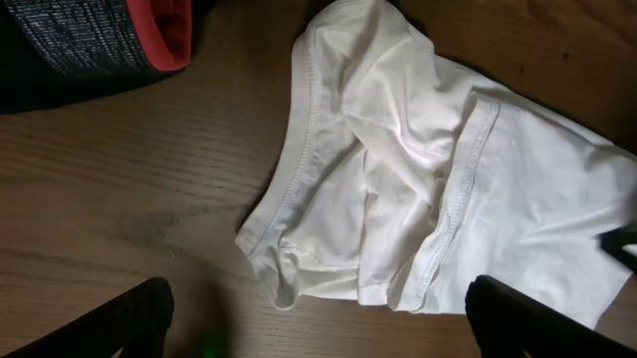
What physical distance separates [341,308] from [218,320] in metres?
0.115

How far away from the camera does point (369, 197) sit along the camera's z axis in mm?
271

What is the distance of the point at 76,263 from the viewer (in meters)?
0.256

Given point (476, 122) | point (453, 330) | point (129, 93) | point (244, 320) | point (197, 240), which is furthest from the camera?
point (453, 330)

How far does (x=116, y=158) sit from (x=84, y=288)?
12.0cm

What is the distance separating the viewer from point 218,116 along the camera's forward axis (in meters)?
0.235

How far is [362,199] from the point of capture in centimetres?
27.0

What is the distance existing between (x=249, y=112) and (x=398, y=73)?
0.364 ft

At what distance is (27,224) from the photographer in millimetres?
240

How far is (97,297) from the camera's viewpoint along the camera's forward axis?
26.8 centimetres

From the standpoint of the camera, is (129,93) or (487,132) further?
(487,132)

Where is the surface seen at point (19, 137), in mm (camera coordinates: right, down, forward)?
(-207, -29, 220)

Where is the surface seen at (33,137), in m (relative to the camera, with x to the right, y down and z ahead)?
(-0.199, -0.029, 0.221)

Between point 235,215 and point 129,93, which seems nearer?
point 129,93

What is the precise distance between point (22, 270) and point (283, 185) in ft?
0.708

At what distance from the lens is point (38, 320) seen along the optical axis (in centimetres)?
26.8

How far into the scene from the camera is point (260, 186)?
0.843ft

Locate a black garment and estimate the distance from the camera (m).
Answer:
[91,41], 0.116 m
